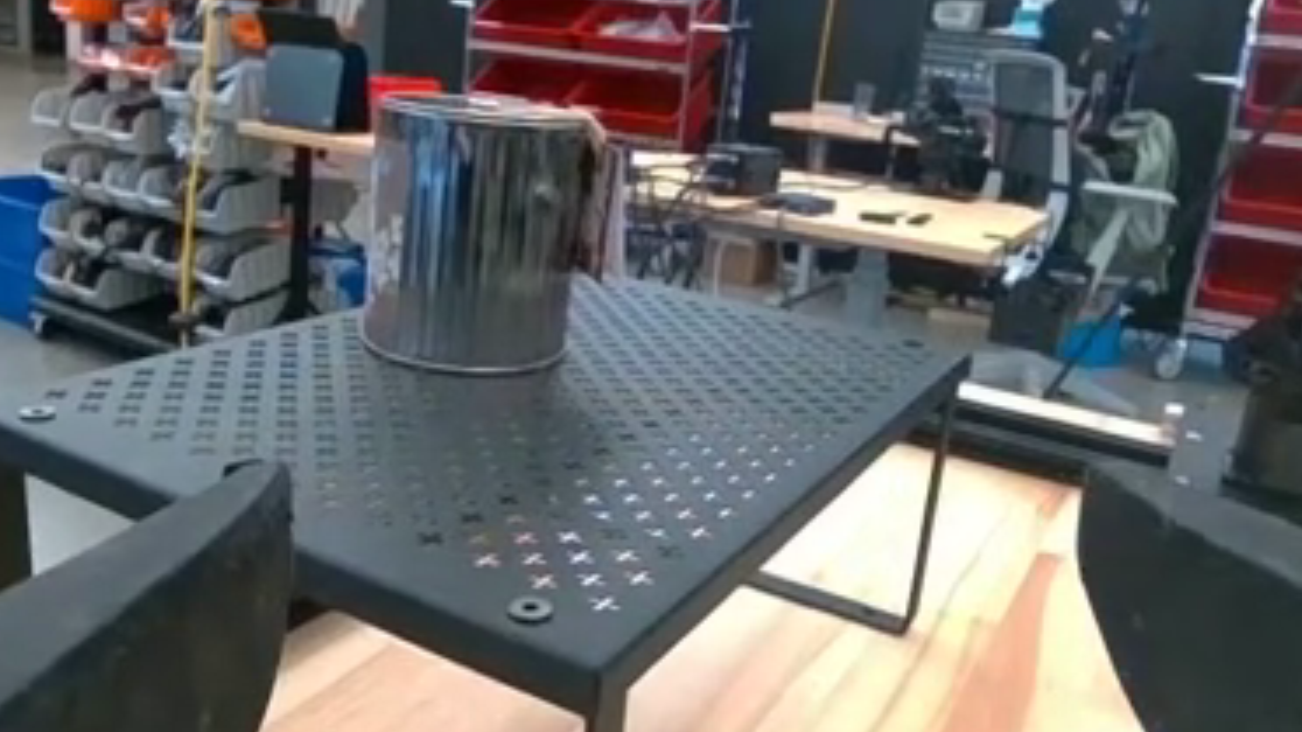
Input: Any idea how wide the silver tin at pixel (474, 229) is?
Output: 7.0 cm
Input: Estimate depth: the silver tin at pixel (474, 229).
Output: 38.7 cm
